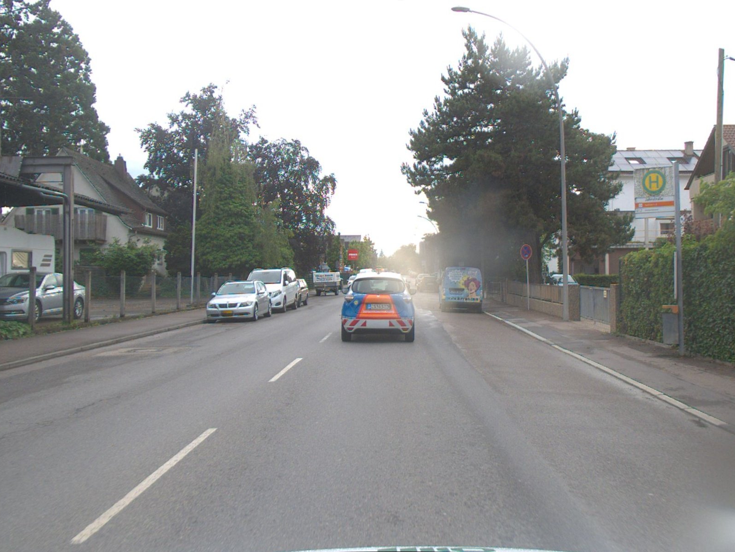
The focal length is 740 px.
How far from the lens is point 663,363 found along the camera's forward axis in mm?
12407

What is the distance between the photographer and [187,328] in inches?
936

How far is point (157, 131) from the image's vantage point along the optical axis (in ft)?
200

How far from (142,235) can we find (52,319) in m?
30.0

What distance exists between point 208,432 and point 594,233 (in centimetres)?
2823

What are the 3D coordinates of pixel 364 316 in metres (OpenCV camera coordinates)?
(-0.08, 0.85, 16.31)

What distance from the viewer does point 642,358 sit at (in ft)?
43.8

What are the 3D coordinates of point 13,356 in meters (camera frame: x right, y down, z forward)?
(-6.88, 1.49, 14.73)

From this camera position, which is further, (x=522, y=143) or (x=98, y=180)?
(x=98, y=180)

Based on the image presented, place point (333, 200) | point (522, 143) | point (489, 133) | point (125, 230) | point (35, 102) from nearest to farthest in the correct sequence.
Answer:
1. point (522, 143)
2. point (489, 133)
3. point (125, 230)
4. point (35, 102)
5. point (333, 200)

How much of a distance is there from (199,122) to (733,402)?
55167 millimetres

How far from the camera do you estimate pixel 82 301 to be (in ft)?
72.3

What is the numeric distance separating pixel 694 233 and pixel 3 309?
1793 centimetres

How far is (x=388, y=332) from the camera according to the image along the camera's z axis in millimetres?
16333

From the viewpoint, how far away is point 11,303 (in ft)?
69.5

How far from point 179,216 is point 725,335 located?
52.3 m

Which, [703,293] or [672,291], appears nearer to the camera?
[703,293]

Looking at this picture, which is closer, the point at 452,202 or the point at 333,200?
the point at 452,202

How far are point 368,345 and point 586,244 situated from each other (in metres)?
23.2

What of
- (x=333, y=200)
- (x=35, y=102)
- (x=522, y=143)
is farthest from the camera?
(x=333, y=200)

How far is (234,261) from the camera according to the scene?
138 feet

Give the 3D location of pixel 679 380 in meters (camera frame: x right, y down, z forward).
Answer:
(4.52, 1.44, 10.59)

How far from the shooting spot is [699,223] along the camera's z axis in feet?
50.9
